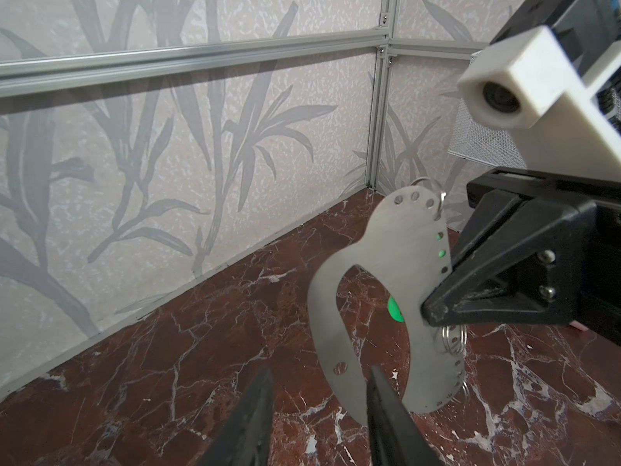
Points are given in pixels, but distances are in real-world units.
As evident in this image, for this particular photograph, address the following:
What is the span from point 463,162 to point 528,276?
0.622 metres

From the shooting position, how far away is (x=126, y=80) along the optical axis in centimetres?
39.4

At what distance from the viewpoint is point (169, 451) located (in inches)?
14.16

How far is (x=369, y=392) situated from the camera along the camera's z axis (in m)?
0.084

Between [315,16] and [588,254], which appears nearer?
[588,254]

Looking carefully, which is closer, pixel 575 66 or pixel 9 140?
pixel 575 66

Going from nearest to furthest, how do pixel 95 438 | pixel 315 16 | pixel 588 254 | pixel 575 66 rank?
pixel 575 66, pixel 588 254, pixel 95 438, pixel 315 16

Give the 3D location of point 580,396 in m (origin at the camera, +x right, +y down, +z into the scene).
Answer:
(0.405, 0.229, 0.378)

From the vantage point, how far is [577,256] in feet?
0.405

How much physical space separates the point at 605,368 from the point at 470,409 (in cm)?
24.4

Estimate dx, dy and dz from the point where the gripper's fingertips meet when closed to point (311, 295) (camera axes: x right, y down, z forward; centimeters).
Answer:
(-0.2, -2.3, 3.0)

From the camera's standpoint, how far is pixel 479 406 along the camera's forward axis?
37.7 cm

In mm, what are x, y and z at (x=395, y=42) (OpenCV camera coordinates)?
(215, -449, 649)

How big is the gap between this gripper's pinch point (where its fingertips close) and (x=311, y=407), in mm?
351

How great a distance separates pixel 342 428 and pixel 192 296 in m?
0.368

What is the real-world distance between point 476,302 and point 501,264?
27 millimetres

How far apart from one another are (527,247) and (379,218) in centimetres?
7.5

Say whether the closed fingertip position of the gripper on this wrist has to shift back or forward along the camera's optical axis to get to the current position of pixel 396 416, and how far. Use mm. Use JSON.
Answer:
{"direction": "back", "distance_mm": 26}

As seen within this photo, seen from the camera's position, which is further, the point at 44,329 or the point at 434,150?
the point at 434,150

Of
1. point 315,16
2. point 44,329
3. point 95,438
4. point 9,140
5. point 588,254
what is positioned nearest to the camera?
point 588,254

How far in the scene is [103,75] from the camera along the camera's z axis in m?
0.350

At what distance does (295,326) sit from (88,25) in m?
0.508

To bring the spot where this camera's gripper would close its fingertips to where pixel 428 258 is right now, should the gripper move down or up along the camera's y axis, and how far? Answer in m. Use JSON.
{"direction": "up", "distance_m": 0.038}

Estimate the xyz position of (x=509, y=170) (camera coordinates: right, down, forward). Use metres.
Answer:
(0.132, -0.038, 0.168)

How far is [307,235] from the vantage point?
0.681m

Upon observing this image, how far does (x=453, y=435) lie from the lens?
0.353 m

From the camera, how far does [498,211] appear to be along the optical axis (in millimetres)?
142
